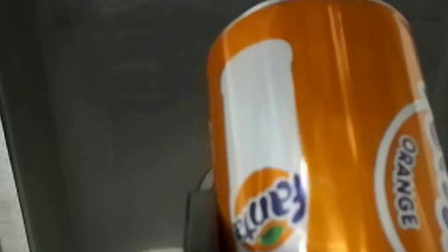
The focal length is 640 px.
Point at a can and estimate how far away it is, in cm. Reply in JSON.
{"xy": [337, 214], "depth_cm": 13.3}
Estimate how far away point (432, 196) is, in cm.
13.9
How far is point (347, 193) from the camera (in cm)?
13.4
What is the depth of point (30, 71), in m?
0.489
